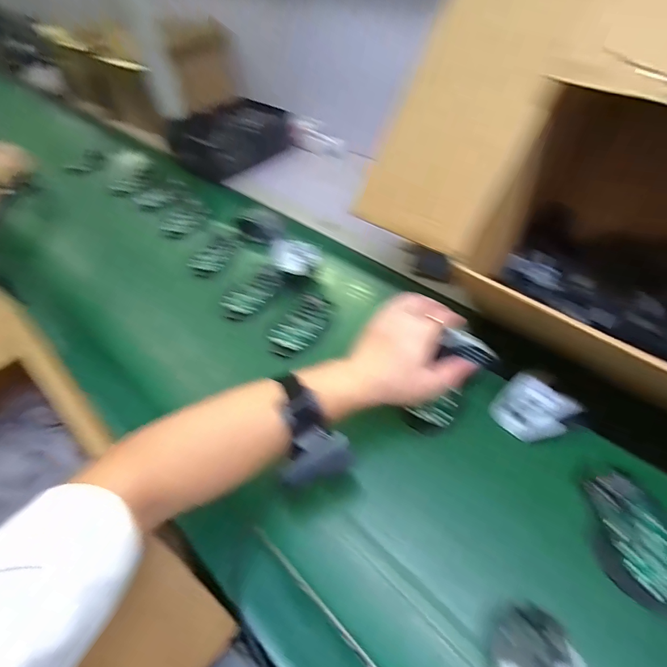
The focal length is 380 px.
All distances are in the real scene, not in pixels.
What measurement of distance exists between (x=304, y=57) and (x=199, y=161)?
0.358 metres

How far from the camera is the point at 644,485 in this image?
388 millimetres

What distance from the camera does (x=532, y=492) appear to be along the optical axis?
0.403 metres

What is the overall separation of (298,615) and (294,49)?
1054 millimetres

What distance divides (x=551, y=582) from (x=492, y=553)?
0.177ft

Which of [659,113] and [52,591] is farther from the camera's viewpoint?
[659,113]

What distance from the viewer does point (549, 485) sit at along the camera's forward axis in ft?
1.312

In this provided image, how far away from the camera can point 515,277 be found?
19.72 inches

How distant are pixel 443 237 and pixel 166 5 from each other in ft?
2.530

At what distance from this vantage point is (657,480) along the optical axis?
15.27 inches

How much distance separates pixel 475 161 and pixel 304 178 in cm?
51.9

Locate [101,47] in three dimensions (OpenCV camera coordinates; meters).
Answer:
(-0.624, -0.769, 1.031)

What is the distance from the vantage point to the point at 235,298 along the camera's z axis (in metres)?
0.583

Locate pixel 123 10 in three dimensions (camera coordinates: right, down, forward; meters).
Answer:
(-0.422, -0.650, 0.770)

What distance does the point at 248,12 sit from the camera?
815 mm

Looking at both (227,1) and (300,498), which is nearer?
(300,498)

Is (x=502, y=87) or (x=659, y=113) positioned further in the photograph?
(x=659, y=113)

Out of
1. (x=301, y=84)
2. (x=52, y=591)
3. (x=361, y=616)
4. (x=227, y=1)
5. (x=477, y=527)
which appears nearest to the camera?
(x=52, y=591)

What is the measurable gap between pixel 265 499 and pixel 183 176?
71.9cm

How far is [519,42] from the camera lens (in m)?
0.377

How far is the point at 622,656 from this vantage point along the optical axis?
1.073ft

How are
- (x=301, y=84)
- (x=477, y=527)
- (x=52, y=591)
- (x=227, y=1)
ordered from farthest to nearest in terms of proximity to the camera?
(x=301, y=84), (x=227, y=1), (x=477, y=527), (x=52, y=591)

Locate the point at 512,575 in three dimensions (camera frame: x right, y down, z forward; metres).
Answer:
(0.176, 0.239, 0.377)
